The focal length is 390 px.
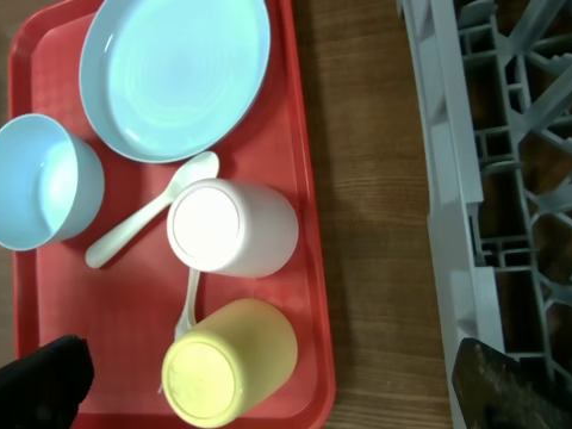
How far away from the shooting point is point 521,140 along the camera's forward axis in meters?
0.250

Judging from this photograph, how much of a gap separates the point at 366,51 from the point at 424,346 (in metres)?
0.222

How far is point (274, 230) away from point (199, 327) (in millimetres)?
77

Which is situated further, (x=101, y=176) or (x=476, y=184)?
(x=101, y=176)

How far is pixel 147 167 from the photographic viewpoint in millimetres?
342

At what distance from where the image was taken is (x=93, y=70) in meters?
0.349

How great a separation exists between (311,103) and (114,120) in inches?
7.16

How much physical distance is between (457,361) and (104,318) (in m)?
0.326

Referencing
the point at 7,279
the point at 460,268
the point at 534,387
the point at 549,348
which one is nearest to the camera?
the point at 534,387

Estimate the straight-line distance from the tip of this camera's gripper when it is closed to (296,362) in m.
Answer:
0.211

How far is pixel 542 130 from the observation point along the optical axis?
9.67 inches

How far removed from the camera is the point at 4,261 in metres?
0.384

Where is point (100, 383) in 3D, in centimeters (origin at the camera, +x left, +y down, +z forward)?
(16.6, 15.1, 33.7)

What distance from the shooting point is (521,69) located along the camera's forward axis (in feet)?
0.823

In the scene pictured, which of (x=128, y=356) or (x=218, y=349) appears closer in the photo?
(x=218, y=349)

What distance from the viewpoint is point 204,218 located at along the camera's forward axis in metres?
0.229

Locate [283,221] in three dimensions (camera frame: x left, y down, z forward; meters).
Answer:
(0.003, 0.004, 0.268)

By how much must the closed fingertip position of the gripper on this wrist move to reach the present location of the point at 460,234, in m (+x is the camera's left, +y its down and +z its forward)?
(-0.089, -0.025, 0.096)

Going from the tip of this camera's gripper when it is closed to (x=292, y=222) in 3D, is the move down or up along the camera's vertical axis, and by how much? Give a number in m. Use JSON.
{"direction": "up", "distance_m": 0.029}

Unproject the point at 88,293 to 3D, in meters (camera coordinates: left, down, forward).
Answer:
(0.183, 0.073, 0.349)

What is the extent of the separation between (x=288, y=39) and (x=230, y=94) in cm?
6.4

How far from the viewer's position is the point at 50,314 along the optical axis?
14.15 inches

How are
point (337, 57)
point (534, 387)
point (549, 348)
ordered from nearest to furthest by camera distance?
1. point (534, 387)
2. point (549, 348)
3. point (337, 57)

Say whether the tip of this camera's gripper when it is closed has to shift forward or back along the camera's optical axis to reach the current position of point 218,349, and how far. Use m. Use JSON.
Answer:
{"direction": "forward", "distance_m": 0.125}

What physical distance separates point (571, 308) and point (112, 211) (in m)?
0.357

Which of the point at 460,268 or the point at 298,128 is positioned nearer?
the point at 460,268

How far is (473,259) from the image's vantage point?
18.0cm
